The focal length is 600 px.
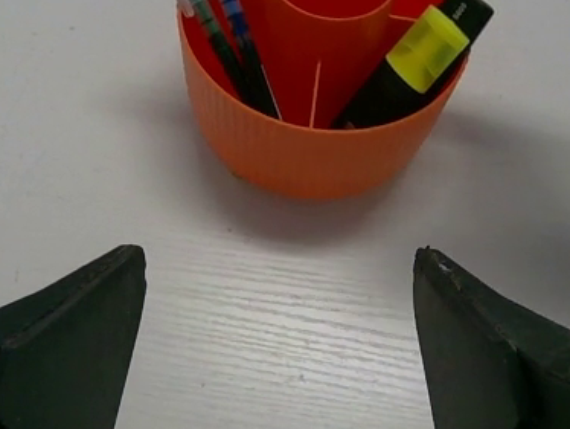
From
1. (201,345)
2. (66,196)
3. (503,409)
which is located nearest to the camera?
(503,409)

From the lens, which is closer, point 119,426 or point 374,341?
point 119,426

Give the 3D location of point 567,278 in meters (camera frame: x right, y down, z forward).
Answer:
(0.165, 0.037, 0.345)

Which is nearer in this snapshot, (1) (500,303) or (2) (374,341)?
(1) (500,303)

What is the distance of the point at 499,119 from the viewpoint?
38.9cm

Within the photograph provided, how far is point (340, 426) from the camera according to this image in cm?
30.5

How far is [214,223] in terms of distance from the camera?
0.347 meters

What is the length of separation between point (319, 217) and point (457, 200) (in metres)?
0.086

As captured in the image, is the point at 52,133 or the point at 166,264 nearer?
the point at 166,264

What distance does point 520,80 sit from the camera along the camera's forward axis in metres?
0.404

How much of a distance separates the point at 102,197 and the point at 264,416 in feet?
0.501

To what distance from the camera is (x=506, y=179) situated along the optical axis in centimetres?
37.1

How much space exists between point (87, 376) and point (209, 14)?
0.719 ft

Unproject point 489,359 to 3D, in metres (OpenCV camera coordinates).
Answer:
(0.030, 0.021, 0.087)

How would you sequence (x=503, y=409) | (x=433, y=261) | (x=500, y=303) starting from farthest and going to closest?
(x=433, y=261)
(x=500, y=303)
(x=503, y=409)

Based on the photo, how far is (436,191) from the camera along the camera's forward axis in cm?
36.4

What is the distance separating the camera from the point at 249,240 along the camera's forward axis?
344 millimetres

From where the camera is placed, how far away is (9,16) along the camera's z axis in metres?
0.400

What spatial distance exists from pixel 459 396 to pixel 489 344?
0.071 feet

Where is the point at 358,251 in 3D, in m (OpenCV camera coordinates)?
(0.043, 0.021, 0.345)

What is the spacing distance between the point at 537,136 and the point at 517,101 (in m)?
0.029

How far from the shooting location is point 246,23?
293 millimetres

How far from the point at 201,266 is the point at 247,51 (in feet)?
0.394
